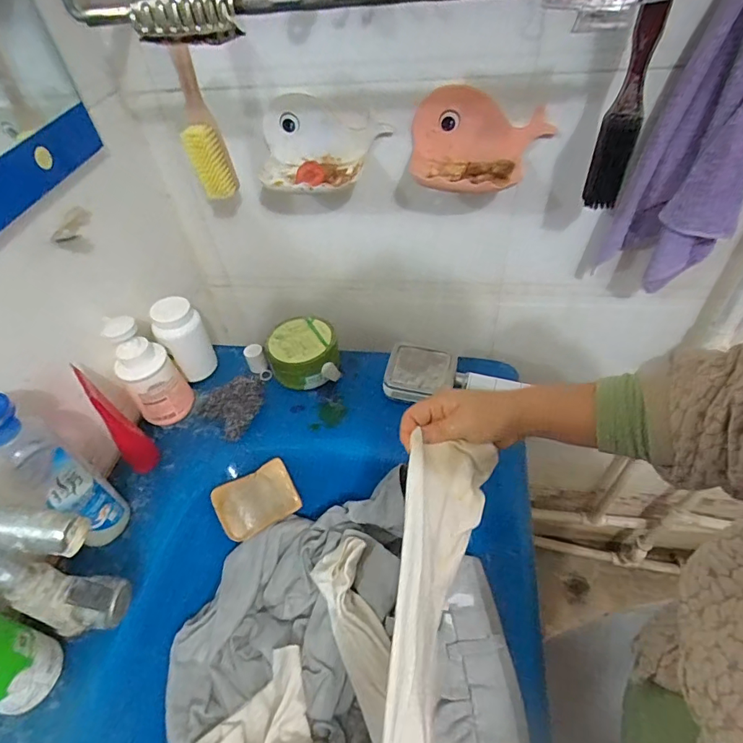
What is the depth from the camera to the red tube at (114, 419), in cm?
57.0
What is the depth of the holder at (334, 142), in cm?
57.7
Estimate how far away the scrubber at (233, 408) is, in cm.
66.7
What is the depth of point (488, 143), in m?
0.51
